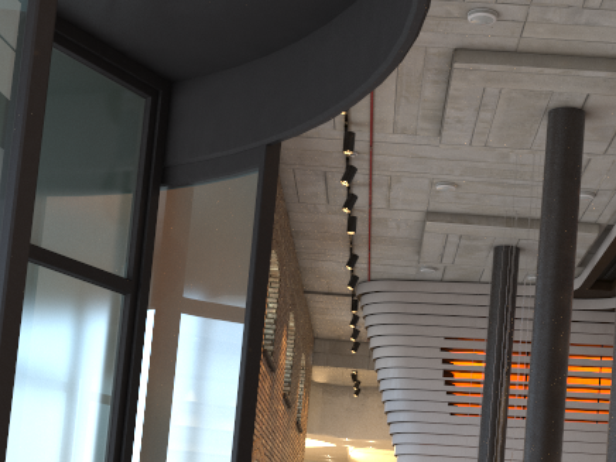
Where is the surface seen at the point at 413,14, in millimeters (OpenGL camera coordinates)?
(233, 471, -2889)

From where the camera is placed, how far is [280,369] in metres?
18.7

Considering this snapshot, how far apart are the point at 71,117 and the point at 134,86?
1.00 ft

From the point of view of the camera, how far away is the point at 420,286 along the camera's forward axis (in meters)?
21.1

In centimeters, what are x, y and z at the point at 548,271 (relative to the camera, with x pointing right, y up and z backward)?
(239, -41, -1249)

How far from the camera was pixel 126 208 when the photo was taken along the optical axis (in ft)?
13.0

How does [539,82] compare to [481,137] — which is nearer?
[539,82]

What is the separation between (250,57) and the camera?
3901 millimetres

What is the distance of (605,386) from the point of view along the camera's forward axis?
20155 millimetres

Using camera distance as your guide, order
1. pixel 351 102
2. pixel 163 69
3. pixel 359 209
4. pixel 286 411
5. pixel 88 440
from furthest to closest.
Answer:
pixel 286 411 → pixel 359 209 → pixel 163 69 → pixel 88 440 → pixel 351 102

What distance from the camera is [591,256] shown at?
766 inches

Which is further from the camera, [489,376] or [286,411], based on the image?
[286,411]

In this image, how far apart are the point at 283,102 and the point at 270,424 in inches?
559

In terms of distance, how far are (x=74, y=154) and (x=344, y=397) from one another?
3026 cm

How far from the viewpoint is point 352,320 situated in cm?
2375

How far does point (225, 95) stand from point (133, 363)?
881 millimetres

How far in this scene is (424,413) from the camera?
819 inches

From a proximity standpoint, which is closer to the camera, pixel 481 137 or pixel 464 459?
pixel 481 137

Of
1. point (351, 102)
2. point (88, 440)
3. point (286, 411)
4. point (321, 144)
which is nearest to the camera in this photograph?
point (351, 102)

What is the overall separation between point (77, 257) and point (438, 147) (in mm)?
11315

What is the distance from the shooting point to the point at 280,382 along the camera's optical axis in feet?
61.8

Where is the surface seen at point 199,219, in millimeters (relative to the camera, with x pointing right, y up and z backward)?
(-341, 33, -3983)

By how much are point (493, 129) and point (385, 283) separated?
7868mm
